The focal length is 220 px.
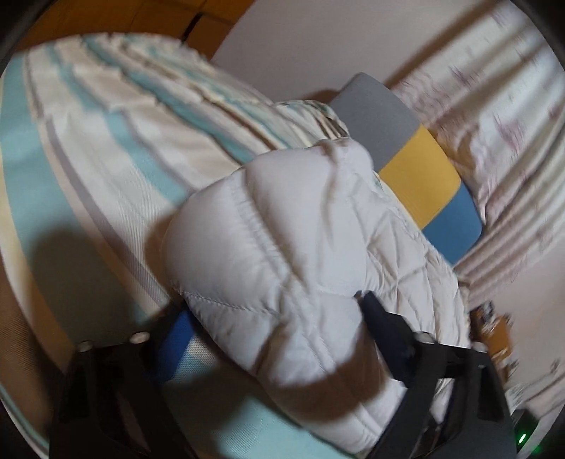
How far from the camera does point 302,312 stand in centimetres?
8.4

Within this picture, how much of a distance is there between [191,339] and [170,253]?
0.047m

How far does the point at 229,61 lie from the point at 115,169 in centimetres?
153.0

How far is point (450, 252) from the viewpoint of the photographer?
0.980 meters

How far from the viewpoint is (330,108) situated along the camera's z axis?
81.6 cm

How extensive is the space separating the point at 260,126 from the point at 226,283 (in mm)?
300

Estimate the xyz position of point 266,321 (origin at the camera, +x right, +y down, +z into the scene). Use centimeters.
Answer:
(-0.7, 3.5, 8.5)

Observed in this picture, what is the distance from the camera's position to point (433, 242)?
0.967m

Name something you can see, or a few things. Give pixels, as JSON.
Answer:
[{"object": "striped bedsheet", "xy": [105, 141]}]

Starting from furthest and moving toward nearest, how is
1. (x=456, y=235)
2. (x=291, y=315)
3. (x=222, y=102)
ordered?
(x=456, y=235), (x=222, y=102), (x=291, y=315)

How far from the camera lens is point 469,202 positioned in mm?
864

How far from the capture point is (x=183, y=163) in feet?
0.573

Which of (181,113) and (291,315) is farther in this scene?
(181,113)

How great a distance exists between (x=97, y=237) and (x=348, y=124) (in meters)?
0.974

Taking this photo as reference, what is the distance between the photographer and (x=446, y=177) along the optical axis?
83.5 centimetres

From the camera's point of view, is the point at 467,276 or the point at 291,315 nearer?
the point at 291,315

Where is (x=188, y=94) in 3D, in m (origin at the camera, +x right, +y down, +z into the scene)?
(-0.143, -0.213, 0.256)

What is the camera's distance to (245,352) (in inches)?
3.39
